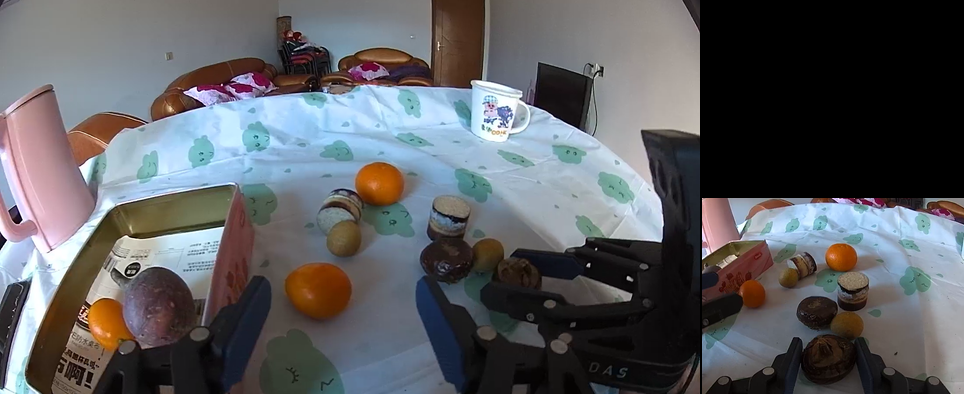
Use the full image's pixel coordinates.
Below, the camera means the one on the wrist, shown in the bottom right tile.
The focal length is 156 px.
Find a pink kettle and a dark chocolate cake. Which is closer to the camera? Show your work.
Pink kettle: at (709, 220), depth ≈ 33.1 cm
Dark chocolate cake: at (817, 311), depth ≈ 13.8 cm
Comparison: 13.8 < 33.1
Answer: dark chocolate cake
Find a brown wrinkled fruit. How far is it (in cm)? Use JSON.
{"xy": [828, 361], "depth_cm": 9.6}
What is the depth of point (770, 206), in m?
1.183
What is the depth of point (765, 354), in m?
0.132
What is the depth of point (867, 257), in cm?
24.6
